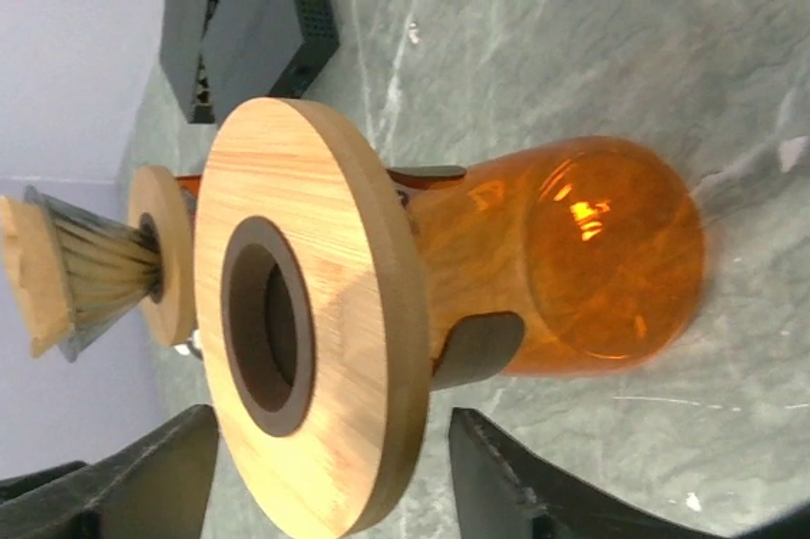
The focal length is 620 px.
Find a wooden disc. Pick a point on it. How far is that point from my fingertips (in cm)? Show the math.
Where the fingertips would meet: at (334, 419), depth ≈ 14.9 cm
Wooden disc: at (294, 172), depth ≈ 14.5 cm
Ahead = object depth - fingertip depth = 14.5 - 14.9 = -0.4 cm
Right of the fingertips ≈ -0.9 cm
Down from the fingertips ≈ -5.8 cm
Distance = sqrt(ahead^2 + right^2 + down^2) = sqrt((-0.4)^2 + (-0.9)^2 + (-5.8)^2) = 5.9 cm
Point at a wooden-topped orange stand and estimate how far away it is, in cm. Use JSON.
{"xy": [394, 283], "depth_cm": 12.2}
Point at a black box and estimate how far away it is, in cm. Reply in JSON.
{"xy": [268, 36], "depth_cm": 39.9}
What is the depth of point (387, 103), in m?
0.344
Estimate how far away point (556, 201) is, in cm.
18.0
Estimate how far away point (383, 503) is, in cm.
14.1
